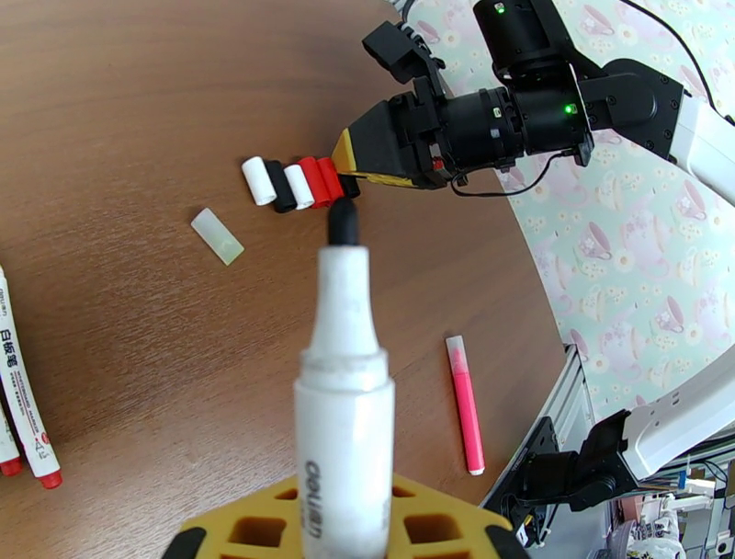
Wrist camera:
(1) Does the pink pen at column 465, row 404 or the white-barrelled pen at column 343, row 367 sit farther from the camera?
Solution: the pink pen
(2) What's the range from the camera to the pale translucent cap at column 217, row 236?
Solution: 22.6 cm
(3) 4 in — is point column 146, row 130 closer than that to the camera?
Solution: nope
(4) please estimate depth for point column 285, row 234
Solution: 26.8 cm
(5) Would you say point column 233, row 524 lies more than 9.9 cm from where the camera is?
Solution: nope
